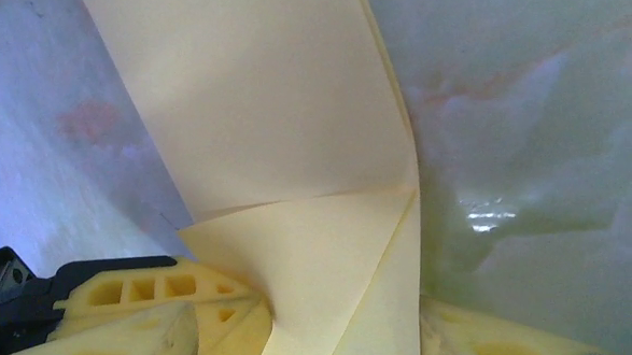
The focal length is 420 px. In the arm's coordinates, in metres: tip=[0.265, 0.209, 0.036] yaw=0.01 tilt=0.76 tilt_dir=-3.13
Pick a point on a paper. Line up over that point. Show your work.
Paper: at (312, 251)
Where the gripper would land: (360, 266)
Gap right in the picture ≈ -0.016 m
Gap up in the picture ≈ -0.003 m
Picture right, in the arm's axes = (cos(yaw), sin(yaw)) = (cos(0.01), sin(0.01)) = (1.000, 0.010)
Picture up, in the arm's axes = (-sin(yaw), cos(yaw)) = (-0.010, 1.000)
Move = gap right × picture right + gap up × picture up = -0.016 × (1.000, 0.010) + (-0.003) × (-0.010, 1.000) = (-0.016, -0.003) m
Target = tip + move = (0.265, 0.209) + (-0.016, -0.003) = (0.249, 0.206) m
Length of the move = √((-0.016)² + (-0.003)²) = 0.016 m
Lined up before moving (within 0.02 m)? 0.016 < 0.02, so yes
